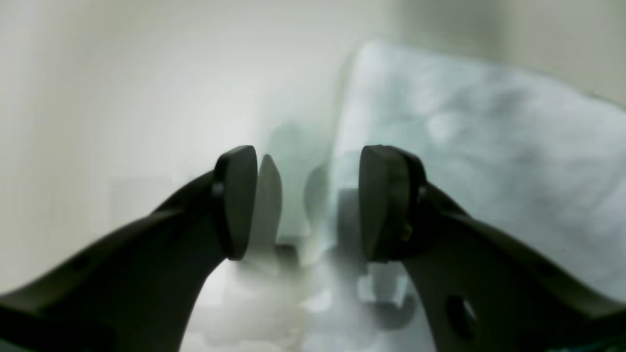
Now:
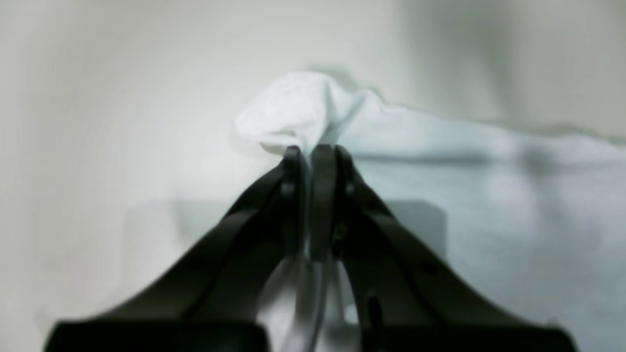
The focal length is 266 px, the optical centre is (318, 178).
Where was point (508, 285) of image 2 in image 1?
[570, 225]
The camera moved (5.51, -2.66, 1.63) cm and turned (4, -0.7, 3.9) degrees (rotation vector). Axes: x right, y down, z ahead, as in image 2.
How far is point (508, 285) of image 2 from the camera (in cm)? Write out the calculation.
In image 1: (570, 225)
Lens distortion: small
With the camera's turn undone = (570, 225) rotated by (-4, 0.7, -3.9) degrees = (583, 227)
Parallax in x = 583 − 508 = 75 px
Pixels from centre = 583 − 318 = 265 px
Depth = (focal length × move right − pixels from centre × move ahead) / parallax = (266 × 5.51 − 265 × 1.63) / 75 = (1465.66 − 431.95) / 75 = 1033.71 / 75 = 13.8 cm
